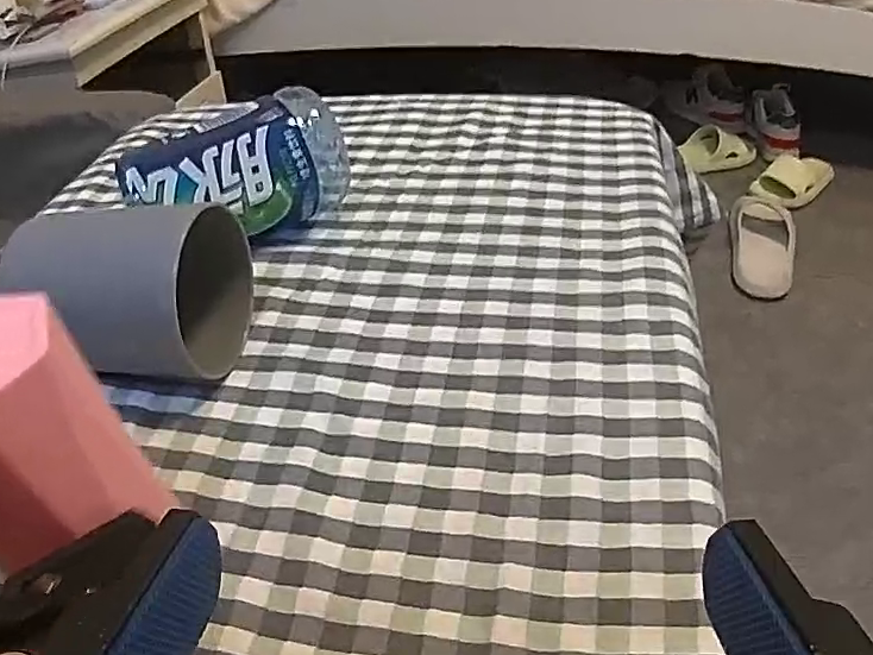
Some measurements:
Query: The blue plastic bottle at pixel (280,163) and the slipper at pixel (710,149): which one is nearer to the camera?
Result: the blue plastic bottle
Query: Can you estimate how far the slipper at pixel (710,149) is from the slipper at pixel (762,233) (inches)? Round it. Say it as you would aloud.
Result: fourteen inches
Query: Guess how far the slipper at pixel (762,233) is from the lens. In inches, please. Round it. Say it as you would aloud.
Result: forty-eight inches
